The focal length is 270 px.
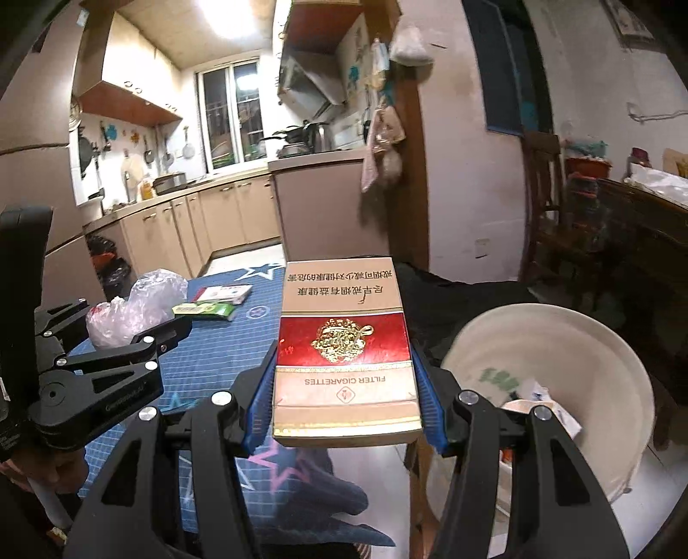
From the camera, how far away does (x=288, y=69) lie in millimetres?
1445

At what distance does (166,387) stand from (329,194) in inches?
40.17

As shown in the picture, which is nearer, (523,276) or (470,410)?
(470,410)

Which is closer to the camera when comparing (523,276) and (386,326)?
(386,326)

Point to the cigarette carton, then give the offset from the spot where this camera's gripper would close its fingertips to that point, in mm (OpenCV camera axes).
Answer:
(344, 344), offset (-2, -12, -27)

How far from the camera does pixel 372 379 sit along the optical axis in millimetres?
92

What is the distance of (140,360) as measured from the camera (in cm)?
10.6

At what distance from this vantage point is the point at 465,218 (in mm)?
1038

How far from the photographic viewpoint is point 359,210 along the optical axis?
1196mm

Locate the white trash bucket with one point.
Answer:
(602, 344)

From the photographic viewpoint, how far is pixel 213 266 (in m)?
2.296

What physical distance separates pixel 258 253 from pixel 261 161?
1.143 meters

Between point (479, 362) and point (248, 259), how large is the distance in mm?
2343

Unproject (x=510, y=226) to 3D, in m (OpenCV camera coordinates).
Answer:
(0.833, -0.290, 1.131)

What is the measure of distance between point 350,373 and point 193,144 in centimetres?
320.3

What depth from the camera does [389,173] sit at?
36.48 inches

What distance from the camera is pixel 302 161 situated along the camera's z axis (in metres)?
1.018

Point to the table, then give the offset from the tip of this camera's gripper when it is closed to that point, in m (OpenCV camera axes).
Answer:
[207,344], offset (-0.220, 0.059, 0.234)

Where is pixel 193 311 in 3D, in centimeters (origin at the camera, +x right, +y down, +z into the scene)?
(-28.3, 5.1, 42.5)

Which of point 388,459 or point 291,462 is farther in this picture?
point 388,459
